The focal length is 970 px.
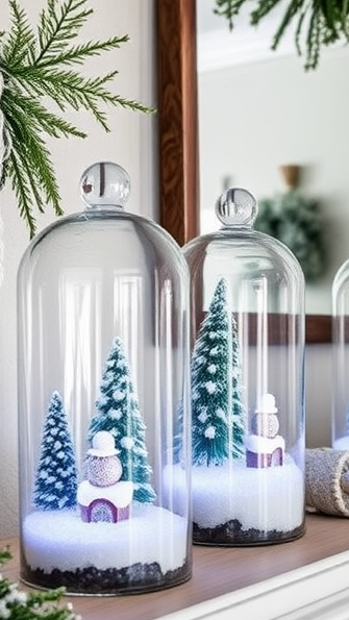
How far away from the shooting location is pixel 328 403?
51.2 inches

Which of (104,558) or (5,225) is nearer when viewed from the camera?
(104,558)

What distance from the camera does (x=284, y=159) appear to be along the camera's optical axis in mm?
1228

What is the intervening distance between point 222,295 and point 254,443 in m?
0.13

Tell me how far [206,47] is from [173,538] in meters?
0.61

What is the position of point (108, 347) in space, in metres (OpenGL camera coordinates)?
(-0.05, -0.03, -0.70)

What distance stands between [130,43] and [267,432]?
44 centimetres

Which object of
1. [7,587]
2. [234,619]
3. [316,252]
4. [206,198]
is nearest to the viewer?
[7,587]

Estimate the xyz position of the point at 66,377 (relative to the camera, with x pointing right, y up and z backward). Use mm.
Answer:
(-79, -49, -712)

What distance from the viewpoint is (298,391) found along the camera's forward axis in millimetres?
888

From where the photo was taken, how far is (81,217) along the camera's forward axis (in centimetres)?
73

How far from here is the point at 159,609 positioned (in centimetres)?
61

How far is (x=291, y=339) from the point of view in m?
0.87

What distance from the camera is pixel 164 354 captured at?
0.73m

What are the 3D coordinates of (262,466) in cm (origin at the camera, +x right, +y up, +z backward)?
(7, -13, -80)

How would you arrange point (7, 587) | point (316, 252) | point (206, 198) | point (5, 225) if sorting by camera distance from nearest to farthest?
point (7, 587), point (5, 225), point (206, 198), point (316, 252)

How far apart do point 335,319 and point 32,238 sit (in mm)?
458

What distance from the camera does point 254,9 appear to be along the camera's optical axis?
118 centimetres

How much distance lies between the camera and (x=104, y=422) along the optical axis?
69 cm

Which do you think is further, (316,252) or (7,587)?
(316,252)

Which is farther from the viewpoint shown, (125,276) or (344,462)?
(344,462)

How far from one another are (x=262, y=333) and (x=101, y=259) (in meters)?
0.18

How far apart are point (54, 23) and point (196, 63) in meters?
0.19
